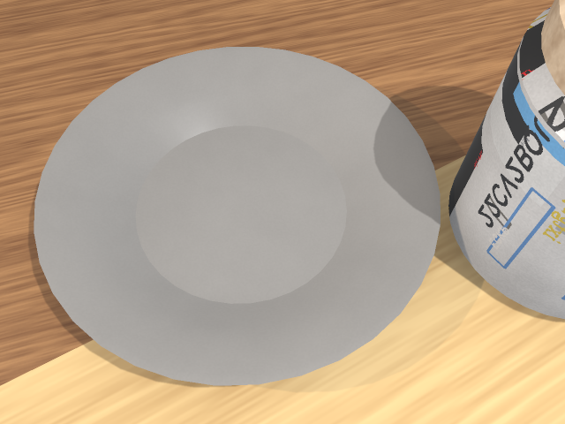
For point (x=392, y=318) versus the plate at (x=237, y=215), the deeper object is the plate at (x=237, y=215).
The distance between the lens and point (x=389, y=84) is 258 millimeters.
The estimated distance from the plate at (x=237, y=215) to point (x=389, y=84) is 103 millimeters.
Point (x=199, y=226) is at a depth of 210 millimeters.
Looking through the camera, point (x=539, y=192) is about 154 millimeters away.
